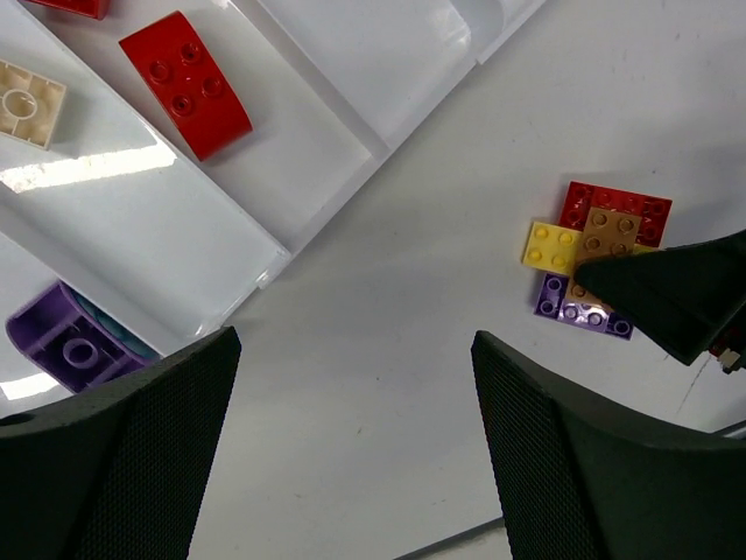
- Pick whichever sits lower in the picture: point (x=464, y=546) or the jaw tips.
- Point (x=464, y=546)
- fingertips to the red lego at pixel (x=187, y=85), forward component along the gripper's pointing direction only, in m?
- 0.120 m
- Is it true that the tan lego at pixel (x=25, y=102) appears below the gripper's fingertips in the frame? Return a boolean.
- False
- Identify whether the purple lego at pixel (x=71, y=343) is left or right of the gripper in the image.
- Left
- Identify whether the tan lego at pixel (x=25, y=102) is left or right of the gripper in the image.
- Left
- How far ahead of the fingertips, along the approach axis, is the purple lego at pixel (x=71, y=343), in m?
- 0.031 m
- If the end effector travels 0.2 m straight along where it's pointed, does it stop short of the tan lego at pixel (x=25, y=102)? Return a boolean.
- False
